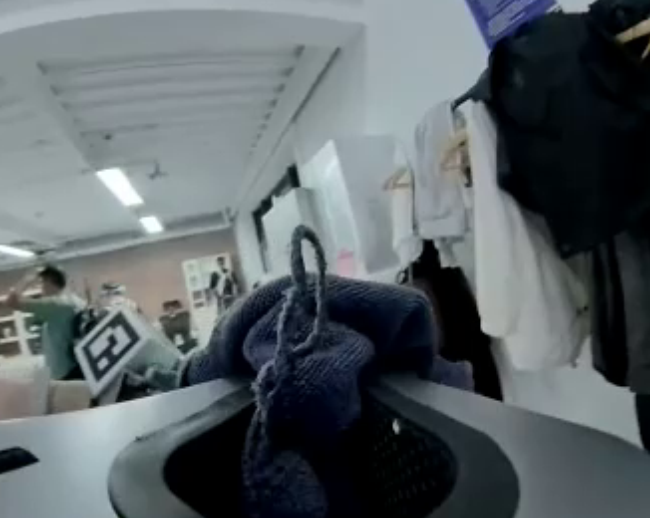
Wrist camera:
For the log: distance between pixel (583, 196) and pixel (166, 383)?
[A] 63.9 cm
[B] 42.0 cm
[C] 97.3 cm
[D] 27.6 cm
[A]
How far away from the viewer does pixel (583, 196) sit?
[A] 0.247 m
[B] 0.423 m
[B]
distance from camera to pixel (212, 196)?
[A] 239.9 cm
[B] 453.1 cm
[B]
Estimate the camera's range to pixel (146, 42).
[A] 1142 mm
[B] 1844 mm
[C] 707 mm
[A]
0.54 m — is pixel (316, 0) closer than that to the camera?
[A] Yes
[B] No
[B]
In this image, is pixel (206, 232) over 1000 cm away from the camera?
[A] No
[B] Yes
[A]
